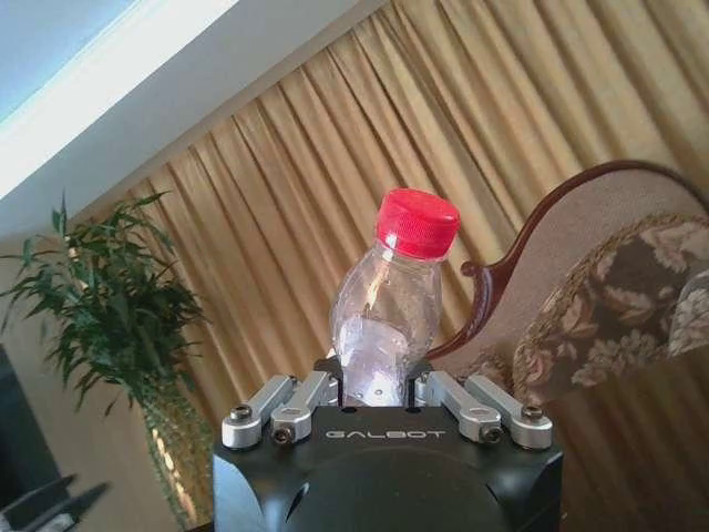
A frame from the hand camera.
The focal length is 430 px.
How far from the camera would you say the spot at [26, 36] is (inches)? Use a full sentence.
From where the picture was taken, the spot at [26, 36] is about 64.7 inches away.
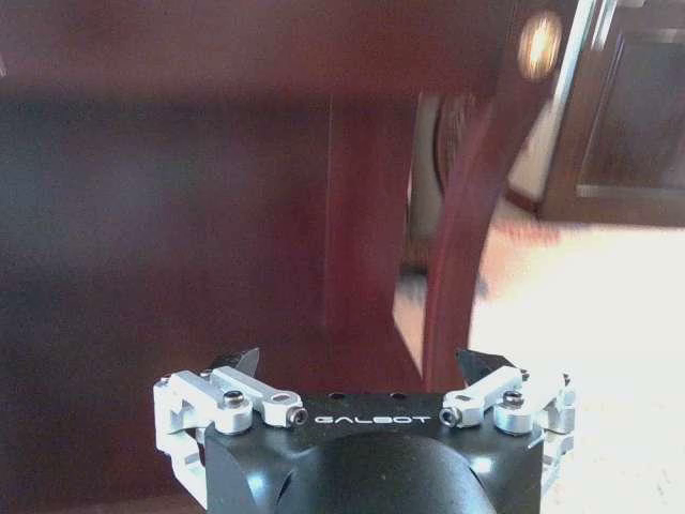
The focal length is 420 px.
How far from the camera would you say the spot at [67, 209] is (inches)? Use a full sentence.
From where the picture was taken, the spot at [67, 209] is about 26.0 inches away.
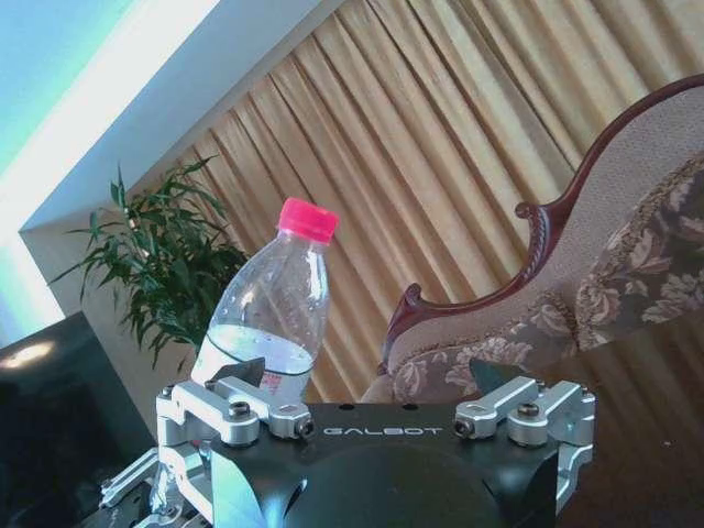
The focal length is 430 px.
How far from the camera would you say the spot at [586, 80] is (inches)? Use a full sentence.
From where the picture was taken, the spot at [586, 80] is about 77.2 inches away.
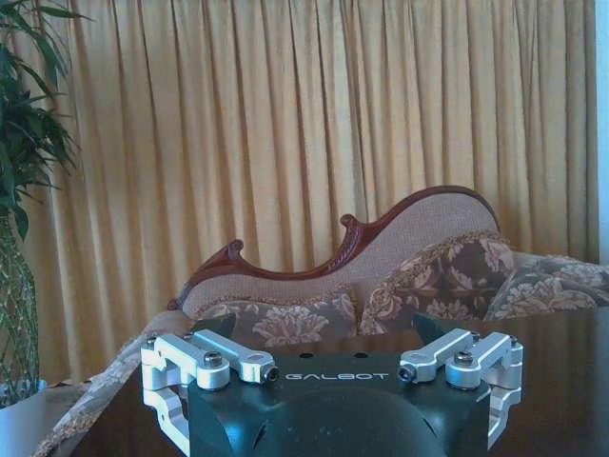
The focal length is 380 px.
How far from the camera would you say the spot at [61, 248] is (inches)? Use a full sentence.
From where the picture was taken, the spot at [61, 248] is about 85.2 inches away.
